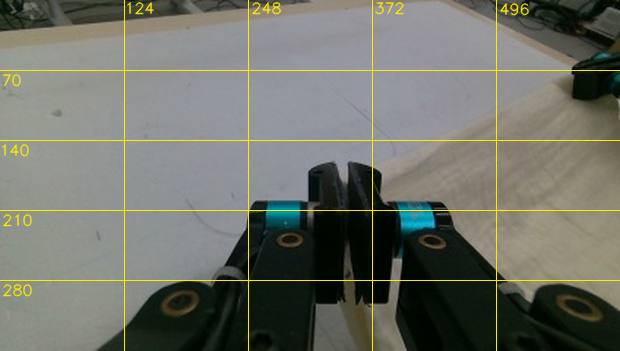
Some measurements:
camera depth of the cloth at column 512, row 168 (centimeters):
23
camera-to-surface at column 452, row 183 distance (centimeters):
21
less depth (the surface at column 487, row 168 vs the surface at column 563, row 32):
surface at column 487, row 168
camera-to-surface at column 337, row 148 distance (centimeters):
22
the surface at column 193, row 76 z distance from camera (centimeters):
25
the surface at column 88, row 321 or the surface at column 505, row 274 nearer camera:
surface at column 88, row 321
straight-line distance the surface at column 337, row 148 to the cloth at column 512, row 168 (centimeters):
13
